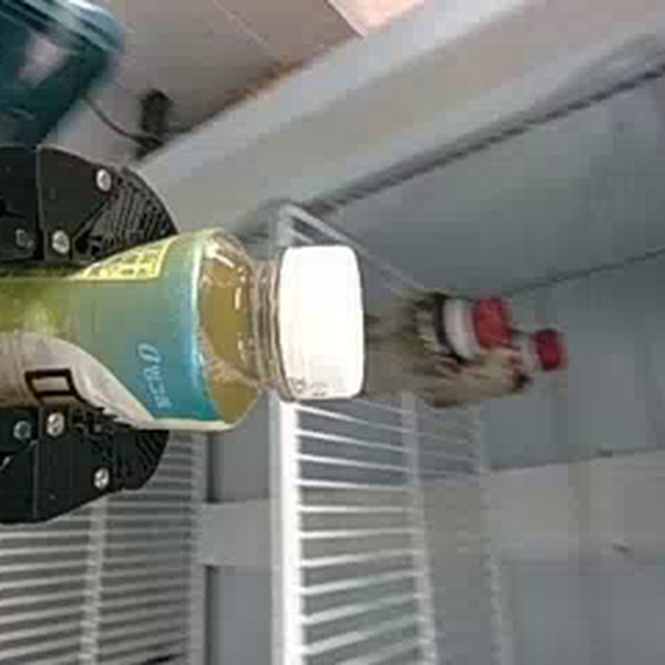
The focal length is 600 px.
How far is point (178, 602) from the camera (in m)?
0.83
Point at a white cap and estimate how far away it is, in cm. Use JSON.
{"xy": [322, 322], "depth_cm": 14.2}
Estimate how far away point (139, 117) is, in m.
1.37
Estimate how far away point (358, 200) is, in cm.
47.3
